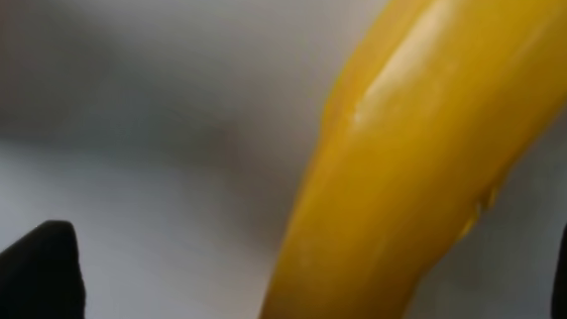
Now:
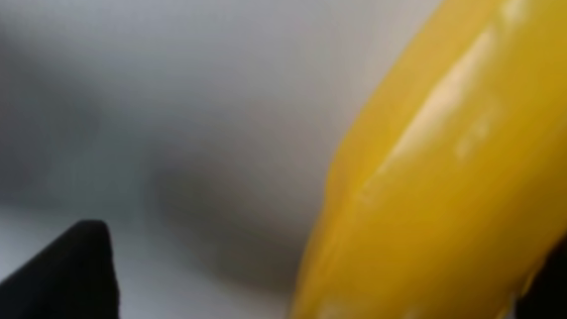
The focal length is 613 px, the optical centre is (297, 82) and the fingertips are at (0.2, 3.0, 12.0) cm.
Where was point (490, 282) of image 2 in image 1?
[456, 194]
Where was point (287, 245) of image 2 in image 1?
[287, 180]
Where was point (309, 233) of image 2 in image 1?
[306, 165]
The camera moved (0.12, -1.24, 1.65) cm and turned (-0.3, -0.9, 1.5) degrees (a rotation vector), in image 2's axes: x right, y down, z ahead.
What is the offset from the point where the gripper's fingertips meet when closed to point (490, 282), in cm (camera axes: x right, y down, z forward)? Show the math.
Match in image 1: (456, 194)
Lens distortion: small
Without the rotation = (456, 194) rotated by (0.3, 0.9, -1.5) degrees = (469, 187)
Shift in y = 187 − 282 = -95 px
Pixels from centre = 187 − 82 = 105 px
Depth = (focal length × move down − pixels from centre × move ahead) / shift = (613 × (-1.24) − 105 × 1.65) / (-95) = (-760.12 − 173.25) / (-95) = -933.37 / (-95) = 9.8 cm
Right of the camera = (x − centre x) × depth / focal length = (490 − 297) × 9.8 / 613 = 3.1 cm
Down from the camera = (y − centre y) × depth / focal length = (282 − 82) × 9.8 / 613 = 3.2 cm
Offset = (right, down, depth) − fingertips = (3.1, 3.2, 9.8) − (0.2, 3.0, 12.0) = (2.9, 0.2, -2.2) cm
Would closing now pinch that exact spot? maybe
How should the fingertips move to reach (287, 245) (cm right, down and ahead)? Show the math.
Match in image 1: (287, 180)
Lens distortion: small
Without the rotation = (287, 180) rotated by (0.3, 0.9, -1.5) degrees = (299, 177)
Shift in y = 177 − 245 = -68 px
Pixels from centre = 177 − 82 = 95 px
Depth = (focal length × move down − pixels from centre × move ahead) / shift = (613 × (-1.24) − 95 × 1.65) / (-68) = (-760.12 − 156.75) / (-68) = -916.87 / (-68) = 13.5 cm
Right of the camera = (x − centre x) × depth / focal length = (287 − 297) × 13.5 / 613 = -0.2 cm
Down from the camera = (y − centre y) × depth / focal length = (245 − 82) × 13.5 / 613 = 3.6 cm
Offset = (right, down, depth) − fingertips = (-0.2, 3.6, 13.5) − (0.2, 3.0, 12.0) = (-0.4, 0.6, 1.5) cm
Would closing now pinch that exact spot? maybe
